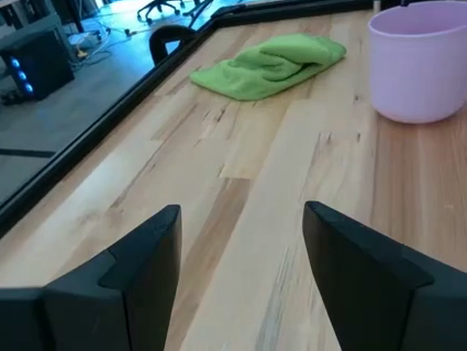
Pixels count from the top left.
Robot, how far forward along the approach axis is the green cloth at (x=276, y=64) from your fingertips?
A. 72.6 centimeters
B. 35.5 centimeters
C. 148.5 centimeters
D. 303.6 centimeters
B
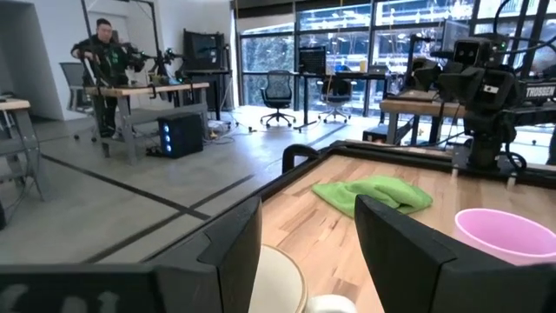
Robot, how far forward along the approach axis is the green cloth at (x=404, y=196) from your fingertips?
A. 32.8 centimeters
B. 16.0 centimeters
A
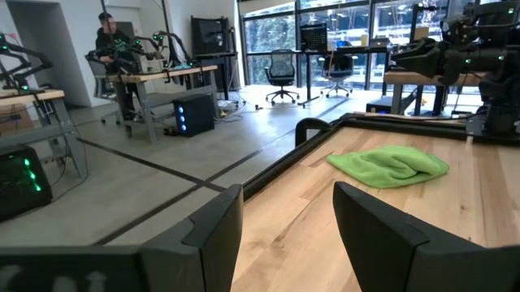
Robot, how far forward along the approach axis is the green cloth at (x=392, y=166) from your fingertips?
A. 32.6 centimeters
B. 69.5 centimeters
A
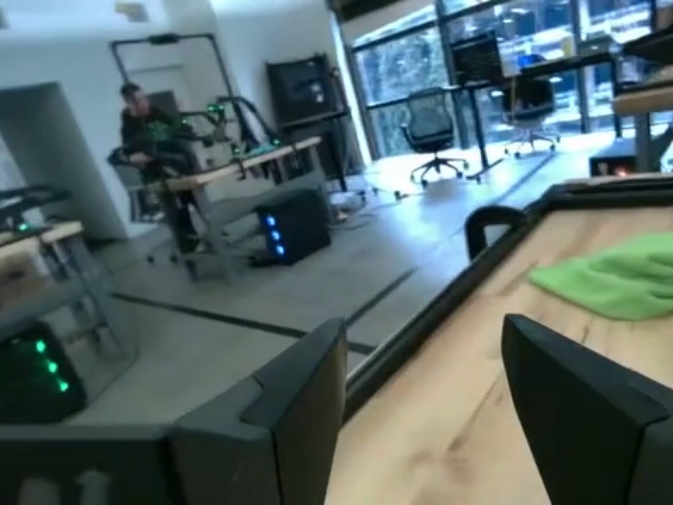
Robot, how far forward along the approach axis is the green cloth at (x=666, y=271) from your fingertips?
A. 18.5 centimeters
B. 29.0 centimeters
B
